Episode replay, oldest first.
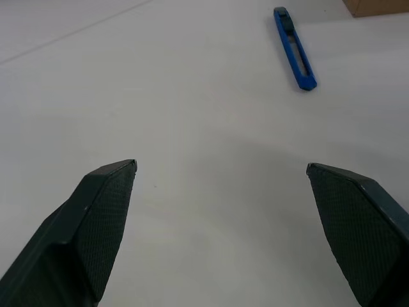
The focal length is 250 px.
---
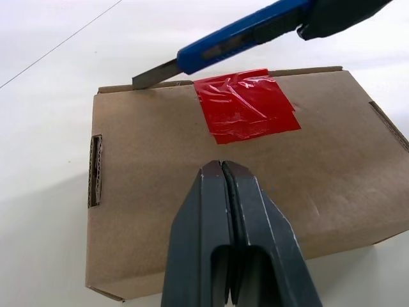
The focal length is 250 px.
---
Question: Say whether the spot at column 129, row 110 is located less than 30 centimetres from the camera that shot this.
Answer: yes

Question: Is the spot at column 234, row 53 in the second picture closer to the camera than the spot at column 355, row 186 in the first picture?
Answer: no

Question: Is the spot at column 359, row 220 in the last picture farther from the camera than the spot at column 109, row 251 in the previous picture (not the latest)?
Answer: yes

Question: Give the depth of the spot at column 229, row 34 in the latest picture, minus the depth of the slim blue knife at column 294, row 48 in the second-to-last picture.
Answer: -13 centimetres

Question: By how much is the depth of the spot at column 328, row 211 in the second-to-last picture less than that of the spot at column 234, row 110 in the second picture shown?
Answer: 5 centimetres

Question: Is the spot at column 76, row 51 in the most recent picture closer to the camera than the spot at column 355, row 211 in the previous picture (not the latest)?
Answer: no

